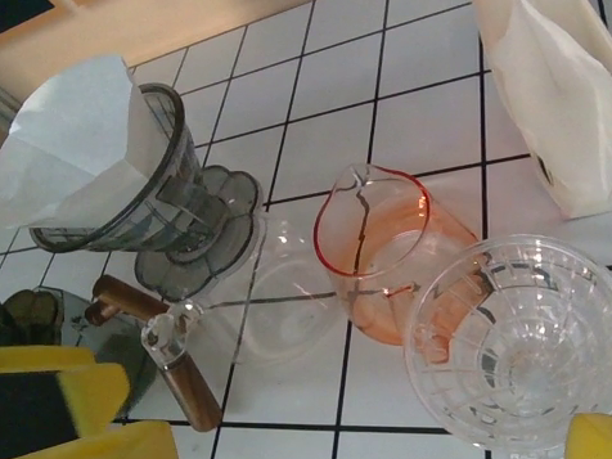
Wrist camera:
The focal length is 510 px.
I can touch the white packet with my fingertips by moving 12.0 centimeters to the right, 1.8 centimeters up and 22.9 centimeters forward.
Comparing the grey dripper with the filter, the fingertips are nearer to the grey dripper.
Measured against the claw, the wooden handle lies left.
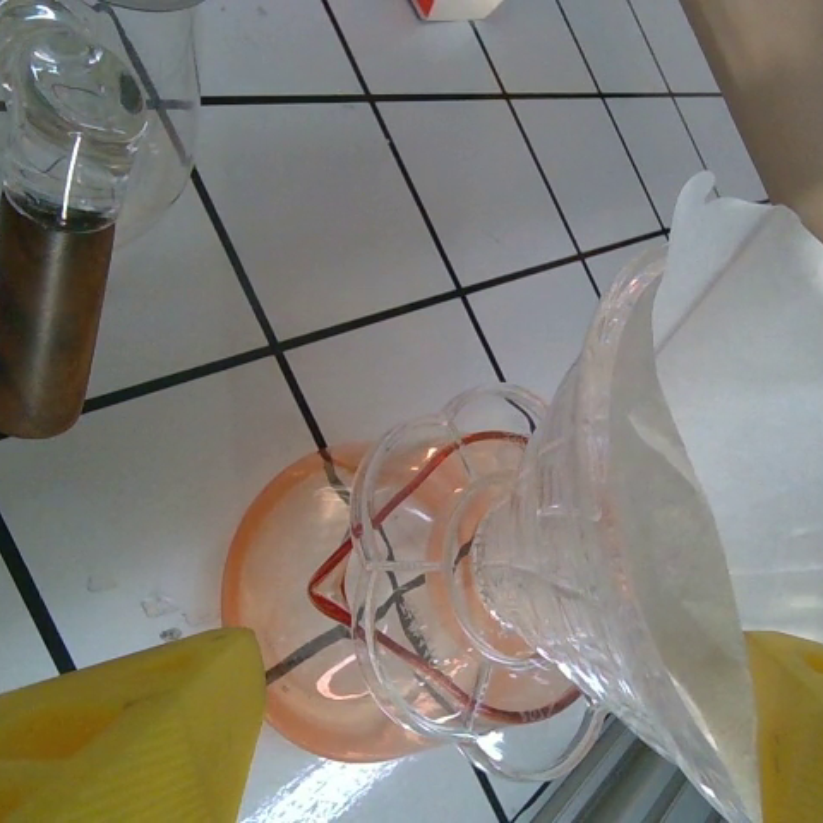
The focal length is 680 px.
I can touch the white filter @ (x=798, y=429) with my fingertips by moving 6.7 centimeters to the right, 0.3 centimeters up and 6.4 centimeters forward.
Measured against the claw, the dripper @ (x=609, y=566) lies right.
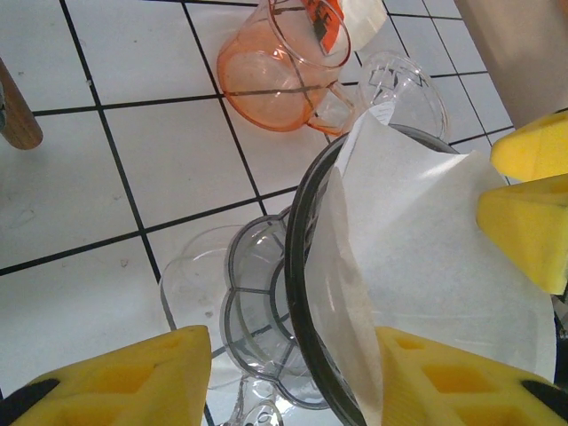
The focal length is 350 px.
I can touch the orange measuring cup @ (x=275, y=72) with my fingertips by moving 1.0 centimeters to the left, 4.4 centimeters up and 31.1 centimeters forward.
